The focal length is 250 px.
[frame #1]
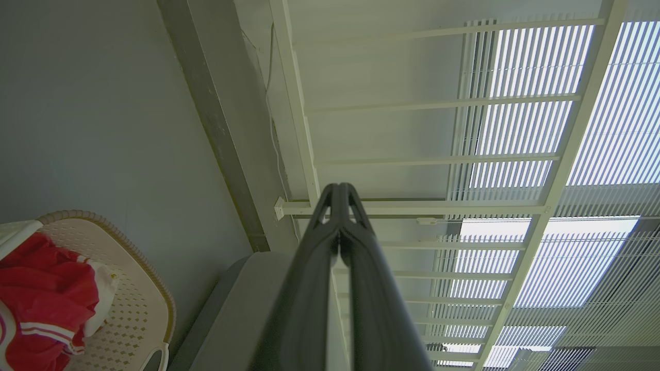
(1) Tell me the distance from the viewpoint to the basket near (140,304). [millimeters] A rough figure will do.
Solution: 412
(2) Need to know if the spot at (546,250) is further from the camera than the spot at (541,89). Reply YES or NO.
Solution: YES.
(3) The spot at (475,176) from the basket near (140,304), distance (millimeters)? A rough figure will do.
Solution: 1034
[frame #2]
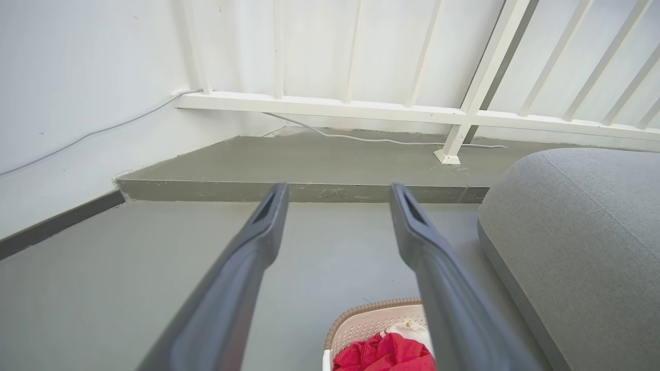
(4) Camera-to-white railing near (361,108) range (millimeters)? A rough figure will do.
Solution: 725
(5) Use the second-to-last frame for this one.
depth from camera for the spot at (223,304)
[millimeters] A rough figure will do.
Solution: 609
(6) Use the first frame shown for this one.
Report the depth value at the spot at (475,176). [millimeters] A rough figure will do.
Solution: 934
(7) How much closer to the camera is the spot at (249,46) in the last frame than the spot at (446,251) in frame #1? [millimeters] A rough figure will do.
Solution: 356
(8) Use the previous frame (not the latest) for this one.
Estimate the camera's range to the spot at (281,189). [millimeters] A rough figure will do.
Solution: 1079
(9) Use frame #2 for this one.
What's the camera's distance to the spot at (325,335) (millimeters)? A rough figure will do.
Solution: 483
